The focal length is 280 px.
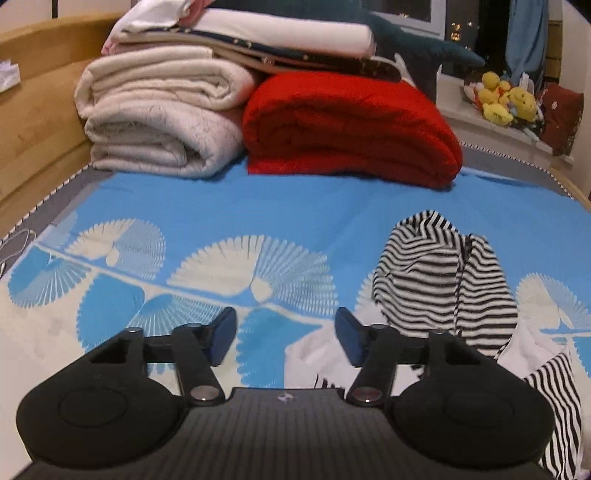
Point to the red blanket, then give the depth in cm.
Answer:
[351, 125], 55.0 cm

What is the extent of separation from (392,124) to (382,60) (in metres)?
0.21

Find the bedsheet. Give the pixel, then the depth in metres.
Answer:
[295, 207], 0.560 metres

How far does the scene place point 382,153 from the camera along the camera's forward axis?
595mm

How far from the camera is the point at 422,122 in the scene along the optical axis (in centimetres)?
51.2

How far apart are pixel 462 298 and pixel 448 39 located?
6.192ft

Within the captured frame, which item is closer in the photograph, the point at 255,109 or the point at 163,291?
the point at 163,291

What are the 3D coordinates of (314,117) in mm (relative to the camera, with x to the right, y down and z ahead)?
(57, -280, 553)

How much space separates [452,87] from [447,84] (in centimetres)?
3.7

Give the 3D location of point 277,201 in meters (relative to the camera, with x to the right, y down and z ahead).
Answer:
(-0.022, -0.095, 0.577)

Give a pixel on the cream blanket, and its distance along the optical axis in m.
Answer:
[159,125], 0.588 m

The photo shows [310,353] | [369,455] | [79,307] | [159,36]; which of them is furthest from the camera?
[159,36]

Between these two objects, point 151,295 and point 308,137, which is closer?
point 151,295

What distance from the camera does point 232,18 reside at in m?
0.54

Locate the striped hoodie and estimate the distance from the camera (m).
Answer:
(443, 280), 0.359 m

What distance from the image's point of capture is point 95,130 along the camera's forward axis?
646 mm

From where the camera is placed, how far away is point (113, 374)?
5.9cm

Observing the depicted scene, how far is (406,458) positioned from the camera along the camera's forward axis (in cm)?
3.8

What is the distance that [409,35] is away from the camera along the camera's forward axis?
545 millimetres

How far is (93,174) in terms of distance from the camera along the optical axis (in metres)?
0.72

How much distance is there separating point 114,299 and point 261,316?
0.24 metres
